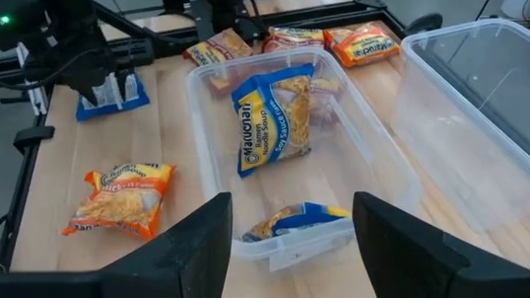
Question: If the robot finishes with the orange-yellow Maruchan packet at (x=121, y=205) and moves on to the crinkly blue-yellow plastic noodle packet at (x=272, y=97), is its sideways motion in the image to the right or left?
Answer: right

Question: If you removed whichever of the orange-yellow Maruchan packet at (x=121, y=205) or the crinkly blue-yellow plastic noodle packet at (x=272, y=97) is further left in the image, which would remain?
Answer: the crinkly blue-yellow plastic noodle packet

